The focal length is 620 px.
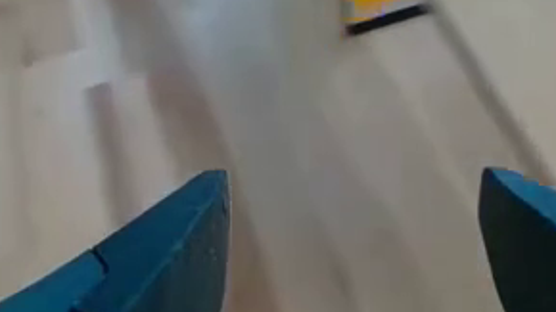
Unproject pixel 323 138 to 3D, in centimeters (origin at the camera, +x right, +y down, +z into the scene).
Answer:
(3.3, -1.3, 44.4)

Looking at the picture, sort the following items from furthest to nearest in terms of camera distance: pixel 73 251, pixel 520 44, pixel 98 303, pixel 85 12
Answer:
pixel 85 12, pixel 73 251, pixel 520 44, pixel 98 303

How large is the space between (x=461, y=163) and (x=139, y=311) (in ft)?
1.272

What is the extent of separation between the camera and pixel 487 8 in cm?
30.2

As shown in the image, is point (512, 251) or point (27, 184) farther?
point (27, 184)

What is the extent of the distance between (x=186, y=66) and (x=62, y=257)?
165 millimetres

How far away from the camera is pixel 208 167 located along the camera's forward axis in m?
0.439

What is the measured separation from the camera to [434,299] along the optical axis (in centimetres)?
38.7

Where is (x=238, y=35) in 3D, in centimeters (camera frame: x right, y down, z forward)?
(-3.1, -9.8, 49.3)

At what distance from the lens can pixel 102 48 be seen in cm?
49.6

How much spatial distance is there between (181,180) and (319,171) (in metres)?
0.095

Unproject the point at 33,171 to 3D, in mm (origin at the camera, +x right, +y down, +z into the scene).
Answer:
(-171, 10, 447)

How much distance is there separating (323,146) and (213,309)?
34.9 centimetres

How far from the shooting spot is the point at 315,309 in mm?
389

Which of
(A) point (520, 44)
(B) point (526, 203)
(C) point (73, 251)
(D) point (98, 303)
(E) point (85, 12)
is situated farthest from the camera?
(E) point (85, 12)

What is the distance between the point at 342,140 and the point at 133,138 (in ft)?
0.494

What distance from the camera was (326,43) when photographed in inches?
19.04

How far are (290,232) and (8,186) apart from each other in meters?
0.199

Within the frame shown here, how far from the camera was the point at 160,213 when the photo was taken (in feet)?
0.291

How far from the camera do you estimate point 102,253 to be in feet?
0.248

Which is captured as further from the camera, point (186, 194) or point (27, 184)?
point (27, 184)

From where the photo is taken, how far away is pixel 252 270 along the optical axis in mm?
403
